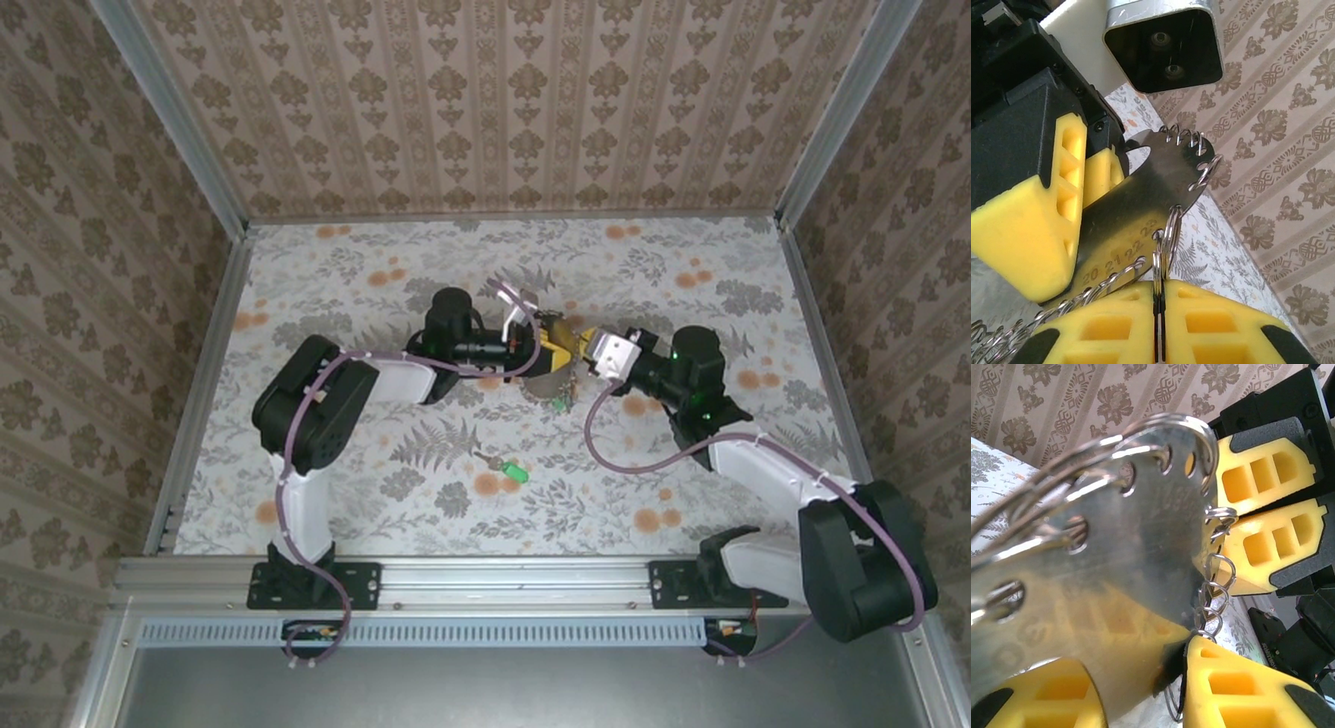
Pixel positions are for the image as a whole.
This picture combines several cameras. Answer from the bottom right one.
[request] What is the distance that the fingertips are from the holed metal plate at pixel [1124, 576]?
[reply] 4.0 cm
